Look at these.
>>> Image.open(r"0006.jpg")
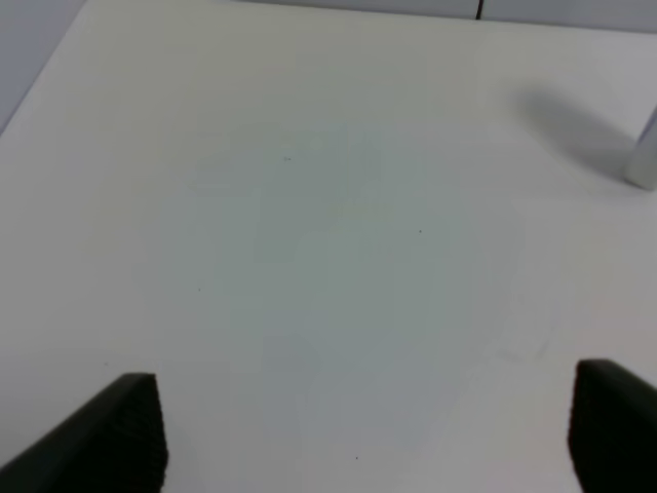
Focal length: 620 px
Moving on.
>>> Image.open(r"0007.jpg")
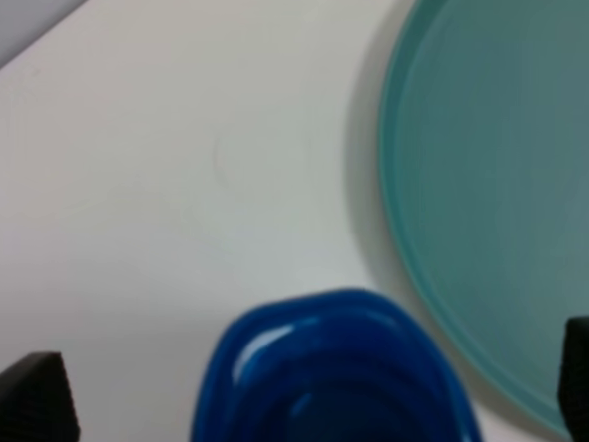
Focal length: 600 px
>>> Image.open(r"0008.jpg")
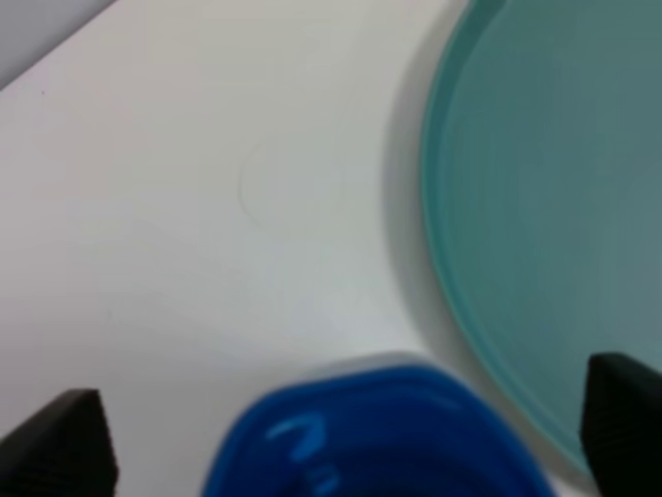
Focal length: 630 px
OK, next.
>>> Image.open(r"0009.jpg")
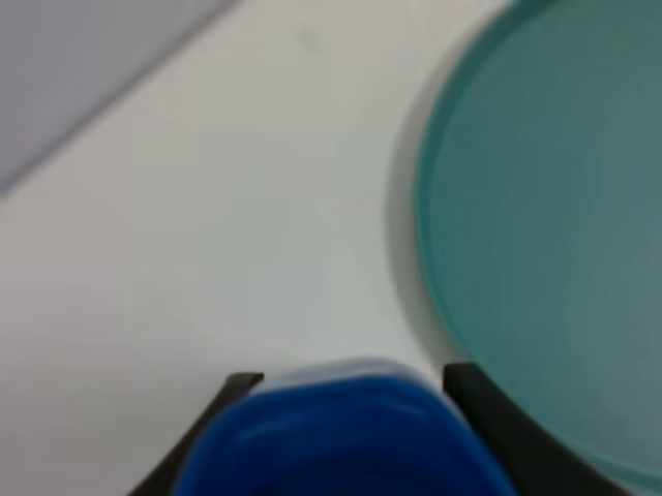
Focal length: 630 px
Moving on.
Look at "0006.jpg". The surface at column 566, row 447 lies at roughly 0.118m from the camera.
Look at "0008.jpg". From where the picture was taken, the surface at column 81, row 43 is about 0.194m away.
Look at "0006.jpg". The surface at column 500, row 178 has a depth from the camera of 0.473m.
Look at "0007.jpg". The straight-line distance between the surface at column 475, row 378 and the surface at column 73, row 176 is 0.142m.
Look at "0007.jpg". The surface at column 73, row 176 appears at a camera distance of 0.199m.
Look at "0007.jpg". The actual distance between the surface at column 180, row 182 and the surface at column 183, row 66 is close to 0.041m.
